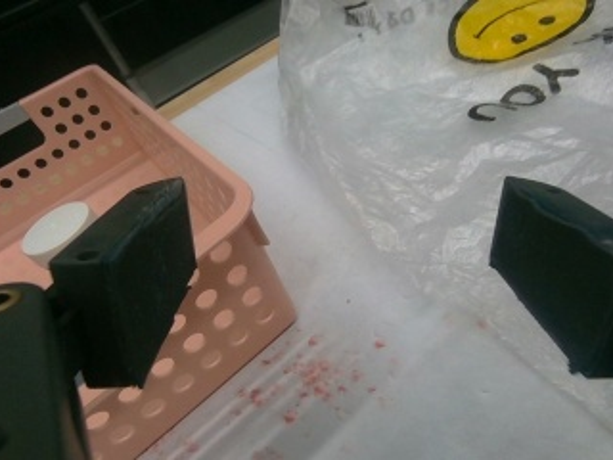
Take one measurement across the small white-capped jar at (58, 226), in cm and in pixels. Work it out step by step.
Real size ≈ 3.8 cm
Edge pixels: (29, 254), (83, 203)
Apparent size = √((83 - 29)² + (254 - 203)²) = 74 px
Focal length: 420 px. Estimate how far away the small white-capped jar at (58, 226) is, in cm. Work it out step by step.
Distance = focal length · real size / apparent size = 420 · 3.8 / 74 = 21.6 cm
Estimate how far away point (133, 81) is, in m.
1.520
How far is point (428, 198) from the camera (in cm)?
24.3
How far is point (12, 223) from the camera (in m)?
0.345
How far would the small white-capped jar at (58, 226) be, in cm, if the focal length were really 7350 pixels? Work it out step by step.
Distance = focal length · real size / apparent size = 7350 · 3.8 / 74 = 377.4 cm
